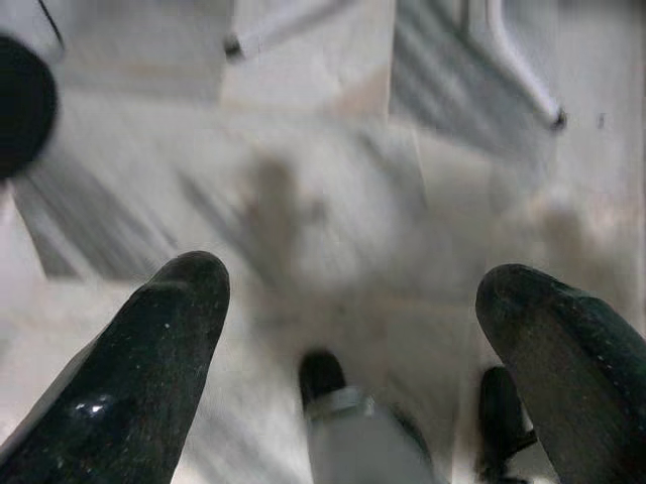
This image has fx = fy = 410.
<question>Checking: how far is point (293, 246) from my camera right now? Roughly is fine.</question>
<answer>Around 0.66 m</answer>
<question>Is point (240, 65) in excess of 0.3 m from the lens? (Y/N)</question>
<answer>Y</answer>
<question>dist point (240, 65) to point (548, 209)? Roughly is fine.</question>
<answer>Around 0.60 m</answer>
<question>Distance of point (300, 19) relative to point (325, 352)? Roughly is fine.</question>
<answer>Around 0.56 m</answer>
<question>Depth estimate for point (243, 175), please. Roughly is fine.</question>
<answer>Around 0.67 m</answer>
